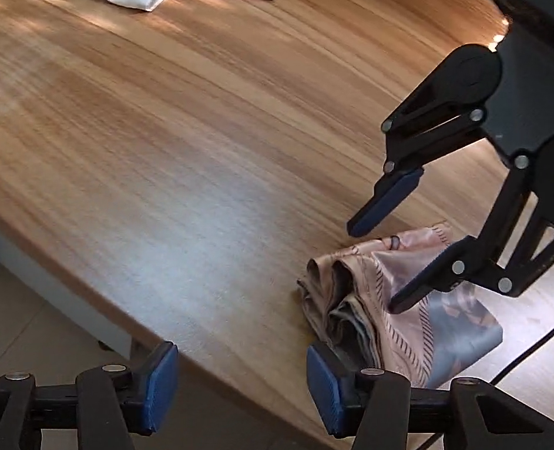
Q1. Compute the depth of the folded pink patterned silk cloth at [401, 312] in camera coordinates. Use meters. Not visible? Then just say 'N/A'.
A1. 0.228 m

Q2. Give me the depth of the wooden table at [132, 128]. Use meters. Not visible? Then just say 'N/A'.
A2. 0.282 m

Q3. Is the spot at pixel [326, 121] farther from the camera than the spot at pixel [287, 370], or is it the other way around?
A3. The spot at pixel [326, 121]

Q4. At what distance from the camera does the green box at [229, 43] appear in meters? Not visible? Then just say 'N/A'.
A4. N/A

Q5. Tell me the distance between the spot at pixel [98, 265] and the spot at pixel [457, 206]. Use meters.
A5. 0.290 m

